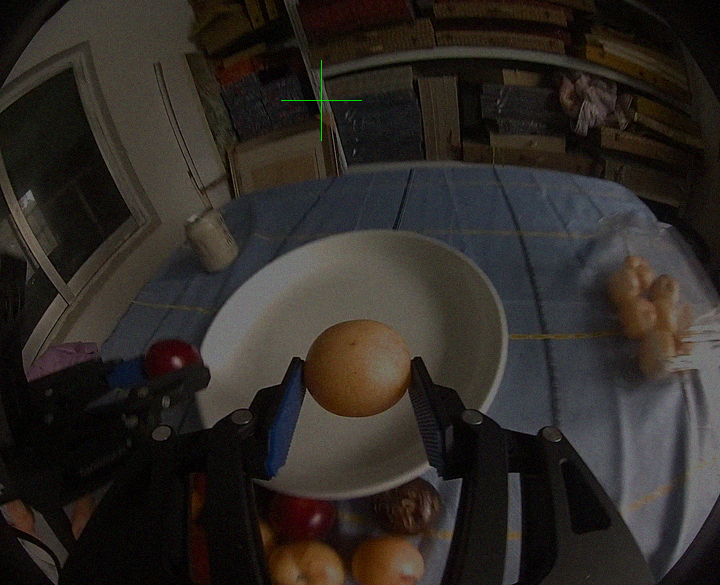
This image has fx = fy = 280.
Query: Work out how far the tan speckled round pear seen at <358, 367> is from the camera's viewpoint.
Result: Estimated at 10.5 cm.
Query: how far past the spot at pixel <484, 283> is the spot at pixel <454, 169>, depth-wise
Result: The spot at pixel <454, 169> is 26.6 cm farther back.
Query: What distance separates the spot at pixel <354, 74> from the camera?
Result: The depth is 91.3 cm.
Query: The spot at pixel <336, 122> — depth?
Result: 109.9 cm, roughly.
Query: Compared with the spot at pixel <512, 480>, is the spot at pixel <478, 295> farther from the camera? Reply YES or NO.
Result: YES
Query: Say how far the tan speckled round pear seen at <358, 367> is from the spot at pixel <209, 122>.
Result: Somewhere around 164.4 cm.
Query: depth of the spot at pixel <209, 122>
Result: 114.5 cm.
